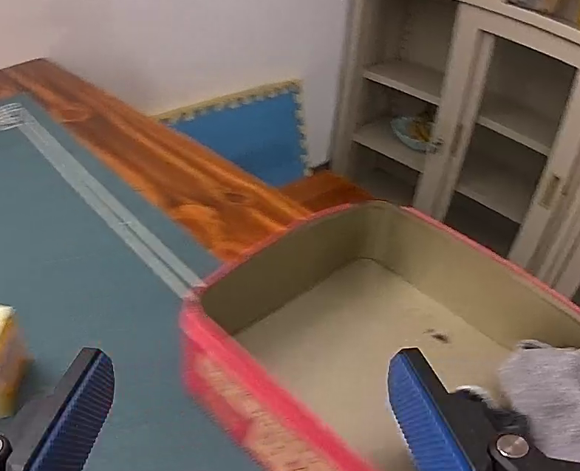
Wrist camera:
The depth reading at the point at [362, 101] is 152.9 cm.
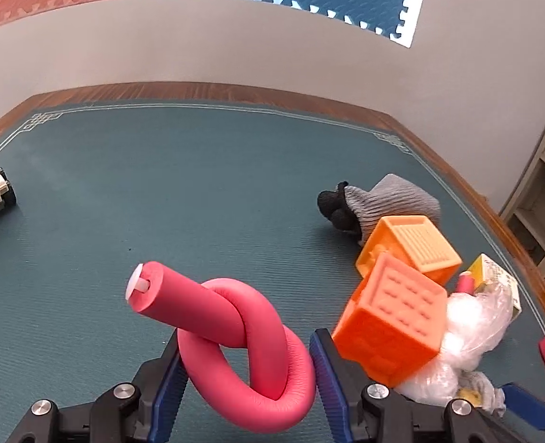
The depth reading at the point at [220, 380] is 8.4 cm.
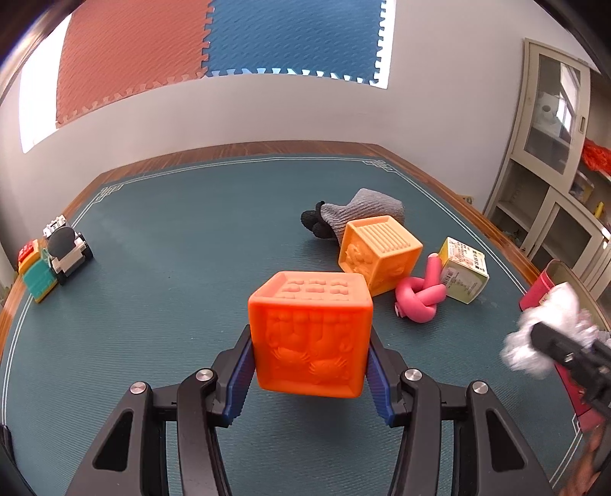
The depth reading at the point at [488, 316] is 20.4 cm.
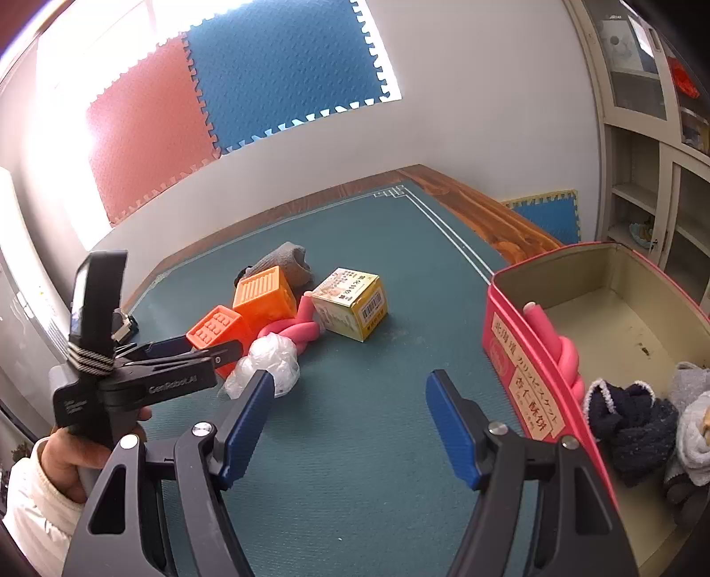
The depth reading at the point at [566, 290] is 19.0 cm.
